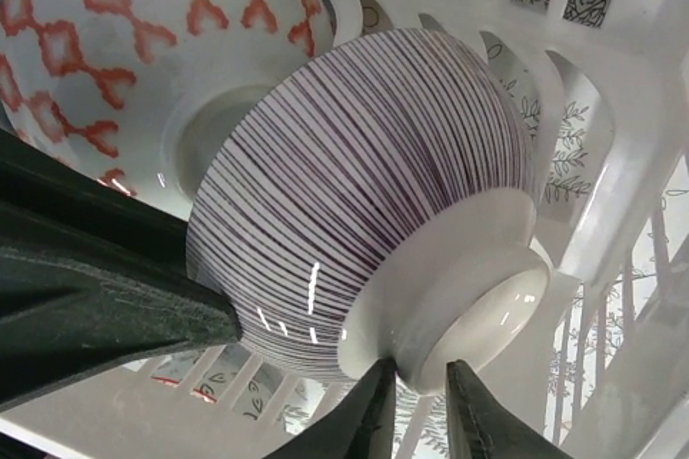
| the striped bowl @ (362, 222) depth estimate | 128 mm |
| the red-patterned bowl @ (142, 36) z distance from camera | 149 mm |
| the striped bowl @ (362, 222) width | 89 mm |
